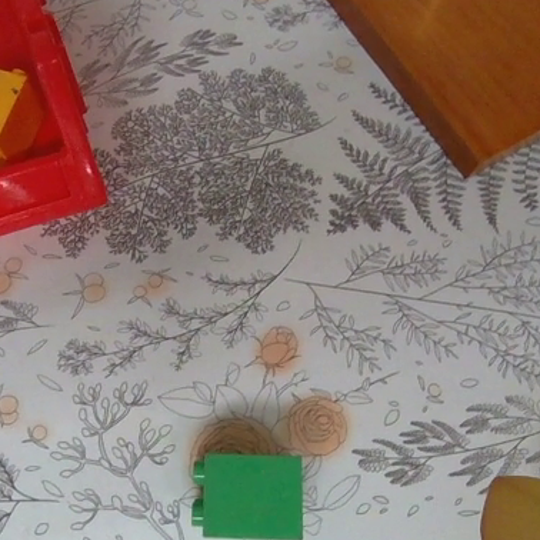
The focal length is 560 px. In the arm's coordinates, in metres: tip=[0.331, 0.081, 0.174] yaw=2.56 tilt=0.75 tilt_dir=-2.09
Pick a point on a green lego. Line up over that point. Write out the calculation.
Green lego: pixel (249, 496)
Going straight down, the gripper lands at: (226, 490)
Gap right in the picture: about 0.008 m
Gap up in the picture: about -0.002 m
Picture right, in the arm's axes = (cos(yaw), sin(yaw)) = (cos(2.56), sin(2.56)) = (-0.836, 0.549)
Picture up, in the arm's axes = (-sin(yaw), cos(yaw)) = (-0.549, -0.836)
Move = gap right * picture right + gap up * picture up = 0.008 * (-0.836, 0.549) + (-0.002) * (-0.549, -0.836) = (-0.006, 0.006) m
Target = tip + move = (0.331, 0.081) + (-0.006, 0.006) = (0.325, 0.087) m
Length of the move = sqrt((-0.006)^2 + 0.006^2) = 0.008 m
Already lined up (within 0.02 m)? 0.008 < 0.02, so yes
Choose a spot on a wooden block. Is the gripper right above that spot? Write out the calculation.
Wooden block: pixel (483, 42)
Going straight down, the gripper lands at: (226, 490)
Gap right in the picture: about 0.140 m
Gap up in the picture: about 0.215 m
Picture right, in the arm's axes = (cos(yaw), sin(yaw)) = (cos(2.56), sin(2.56)) = (-0.836, 0.549)
Picture up, in the arm's axes = (-sin(yaw), cos(yaw)) = (-0.549, -0.836)
Move = gap right * picture right + gap up * picture up = 0.140 * (-0.836, 0.549) + 0.215 * (-0.549, -0.836) = (-0.235, -0.103) m
Target = tip + move = (0.331, 0.081) + (-0.235, -0.103) = (0.096, -0.022) m
Length of the move = sqrt((-0.235)^2 + (-0.103)^2) = 0.257 m
Lined up (within 0.02 m)? 0.257 >= 0.02, so no
